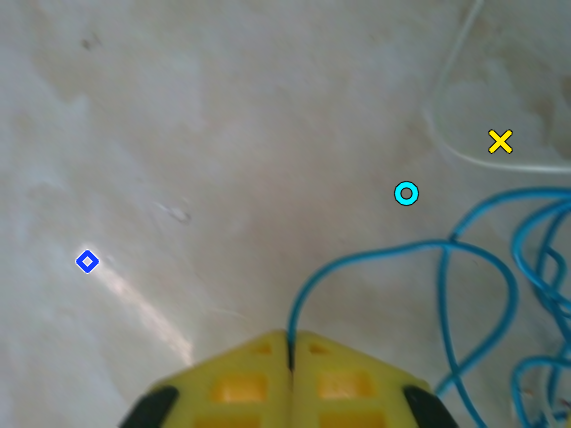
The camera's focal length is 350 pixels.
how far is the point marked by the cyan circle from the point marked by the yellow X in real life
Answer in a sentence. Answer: The direct distance between the point marked by the yellow X and the point marked by the cyan circle works out to 3.2 centimetres.
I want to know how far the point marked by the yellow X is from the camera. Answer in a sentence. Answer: Relative to the camera, the point marked by the yellow X sits at a depth of 10.2 centimetres.
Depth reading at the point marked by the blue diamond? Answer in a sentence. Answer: The point marked by the blue diamond appears at a camera distance of 10.2 centimetres.
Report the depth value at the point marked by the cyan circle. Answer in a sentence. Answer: The point marked by the cyan circle appears at a camera distance of 10.2 centimetres.
